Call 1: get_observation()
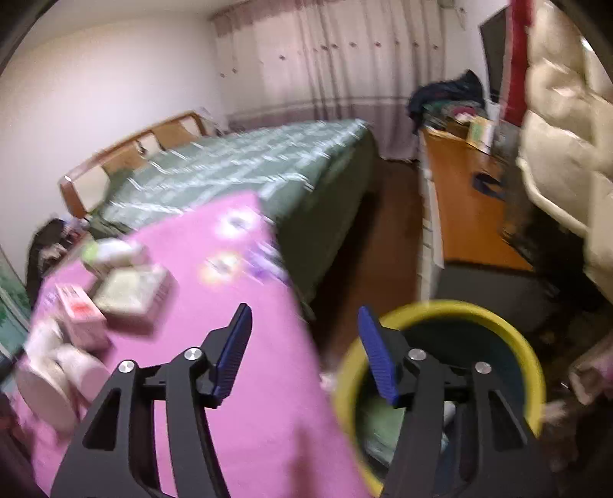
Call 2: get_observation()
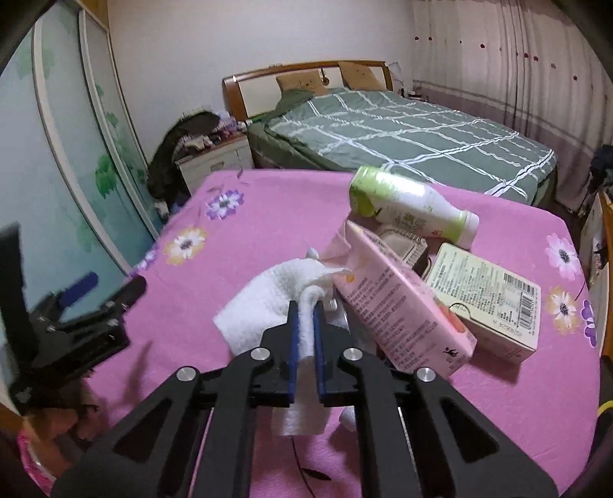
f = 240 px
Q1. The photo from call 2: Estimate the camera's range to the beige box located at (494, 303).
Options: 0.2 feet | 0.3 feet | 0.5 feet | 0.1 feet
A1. 0.5 feet

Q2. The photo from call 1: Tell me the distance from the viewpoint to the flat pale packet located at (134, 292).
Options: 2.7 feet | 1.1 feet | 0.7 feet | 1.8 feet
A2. 0.7 feet

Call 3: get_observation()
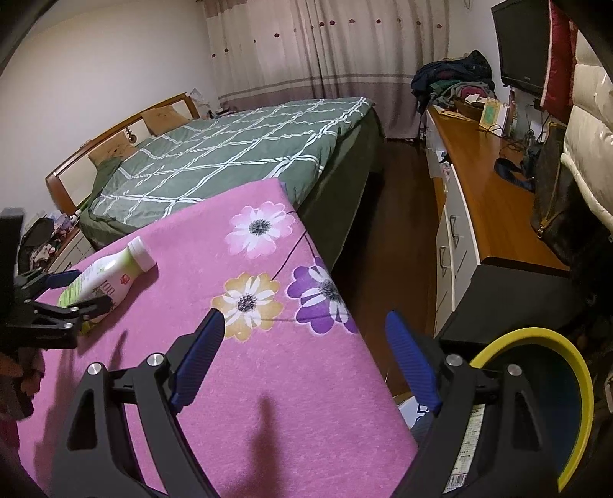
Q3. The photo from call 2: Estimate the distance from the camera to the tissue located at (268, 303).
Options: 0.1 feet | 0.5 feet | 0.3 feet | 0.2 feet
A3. 0.5 feet

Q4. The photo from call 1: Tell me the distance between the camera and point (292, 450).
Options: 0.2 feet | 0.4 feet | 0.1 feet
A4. 0.4 feet

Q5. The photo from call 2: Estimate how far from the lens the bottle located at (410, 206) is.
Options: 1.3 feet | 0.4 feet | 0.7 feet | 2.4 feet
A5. 0.7 feet

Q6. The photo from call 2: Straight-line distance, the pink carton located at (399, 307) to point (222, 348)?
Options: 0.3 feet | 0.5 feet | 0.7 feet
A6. 0.5 feet

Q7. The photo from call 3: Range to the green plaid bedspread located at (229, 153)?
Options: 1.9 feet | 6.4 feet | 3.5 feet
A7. 3.5 feet

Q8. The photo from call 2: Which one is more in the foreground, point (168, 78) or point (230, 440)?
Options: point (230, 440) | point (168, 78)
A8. point (230, 440)

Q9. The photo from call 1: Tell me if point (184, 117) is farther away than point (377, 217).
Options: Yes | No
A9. Yes

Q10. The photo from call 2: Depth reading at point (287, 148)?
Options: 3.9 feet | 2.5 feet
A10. 3.9 feet

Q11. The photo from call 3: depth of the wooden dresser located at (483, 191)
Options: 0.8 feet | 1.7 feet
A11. 1.7 feet

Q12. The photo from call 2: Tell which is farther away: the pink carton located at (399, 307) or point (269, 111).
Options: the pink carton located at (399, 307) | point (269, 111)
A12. point (269, 111)

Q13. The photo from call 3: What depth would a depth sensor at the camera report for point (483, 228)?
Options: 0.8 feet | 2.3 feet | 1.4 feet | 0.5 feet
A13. 1.4 feet

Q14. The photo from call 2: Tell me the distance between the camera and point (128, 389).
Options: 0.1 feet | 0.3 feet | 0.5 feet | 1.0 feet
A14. 0.5 feet

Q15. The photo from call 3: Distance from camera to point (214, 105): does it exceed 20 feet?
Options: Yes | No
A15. No

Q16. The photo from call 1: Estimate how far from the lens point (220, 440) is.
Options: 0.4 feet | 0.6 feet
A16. 0.4 feet

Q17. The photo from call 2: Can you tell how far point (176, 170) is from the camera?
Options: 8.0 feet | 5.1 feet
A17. 5.1 feet

